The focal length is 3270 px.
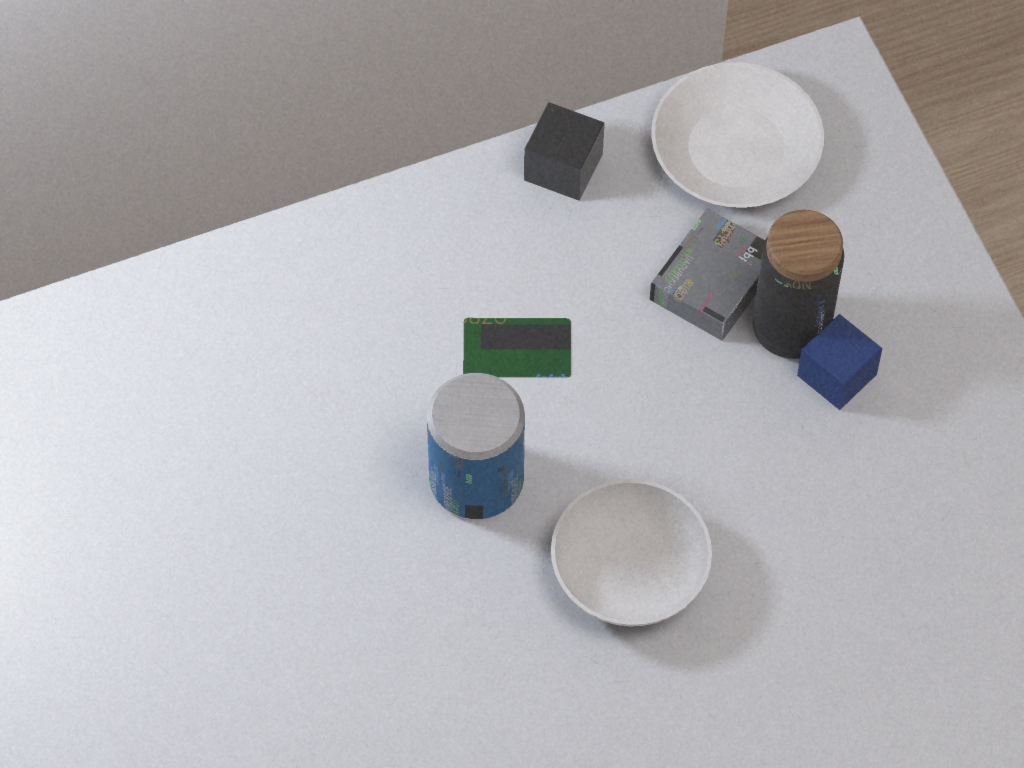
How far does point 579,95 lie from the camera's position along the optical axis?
3.21 metres

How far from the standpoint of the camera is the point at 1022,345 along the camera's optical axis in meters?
2.62

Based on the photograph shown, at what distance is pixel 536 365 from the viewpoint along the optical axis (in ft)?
8.54

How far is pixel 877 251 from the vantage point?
265.7 centimetres

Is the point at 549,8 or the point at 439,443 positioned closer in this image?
the point at 439,443

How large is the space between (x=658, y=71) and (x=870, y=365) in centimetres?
73.1

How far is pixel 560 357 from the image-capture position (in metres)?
2.61

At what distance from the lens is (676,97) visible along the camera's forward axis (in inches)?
106.48

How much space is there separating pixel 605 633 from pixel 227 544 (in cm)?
30.1

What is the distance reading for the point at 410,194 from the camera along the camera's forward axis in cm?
268.1

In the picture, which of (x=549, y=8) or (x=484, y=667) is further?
(x=549, y=8)

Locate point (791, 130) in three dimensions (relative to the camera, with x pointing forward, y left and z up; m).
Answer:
(2.702, -0.231, 0.210)

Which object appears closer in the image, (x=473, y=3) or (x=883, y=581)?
(x=883, y=581)

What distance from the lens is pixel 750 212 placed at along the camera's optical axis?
267.4cm

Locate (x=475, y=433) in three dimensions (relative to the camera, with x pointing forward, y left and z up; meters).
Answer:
(2.451, 0.027, -0.037)

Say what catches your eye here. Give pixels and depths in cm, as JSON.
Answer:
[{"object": "plate", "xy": [737, 134], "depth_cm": 270.6}, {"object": "box", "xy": [710, 275], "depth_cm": 261.3}]

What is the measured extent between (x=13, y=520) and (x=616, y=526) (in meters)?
0.47

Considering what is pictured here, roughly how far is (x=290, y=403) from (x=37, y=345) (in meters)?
0.21
